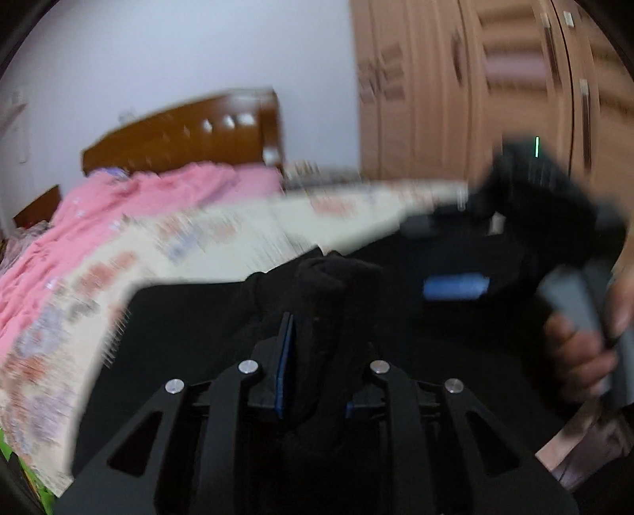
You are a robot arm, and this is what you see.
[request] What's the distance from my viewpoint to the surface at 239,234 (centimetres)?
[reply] Roughly 41.3 cm.
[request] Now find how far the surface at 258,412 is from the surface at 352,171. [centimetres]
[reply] Just about 183.5 cm.
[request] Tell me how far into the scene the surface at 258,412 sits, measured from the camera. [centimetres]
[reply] Roughly 6.5 cm.
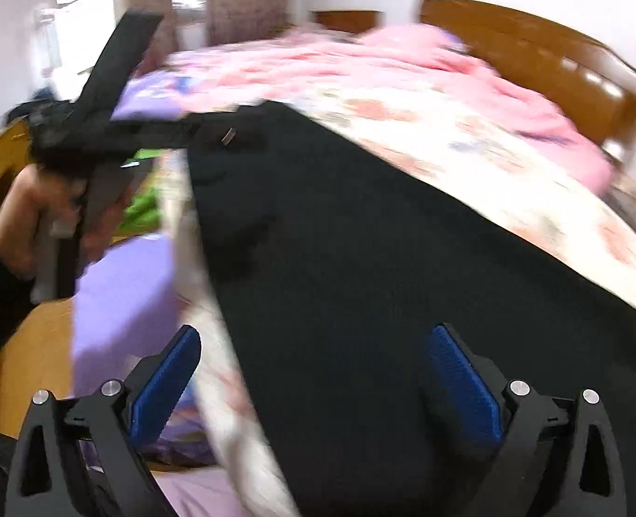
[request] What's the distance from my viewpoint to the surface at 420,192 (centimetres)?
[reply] Roughly 28.1 cm.
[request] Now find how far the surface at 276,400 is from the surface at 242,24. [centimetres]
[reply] Just about 463.7 cm.
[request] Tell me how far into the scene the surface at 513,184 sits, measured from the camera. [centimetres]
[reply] Roughly 31.1 cm.
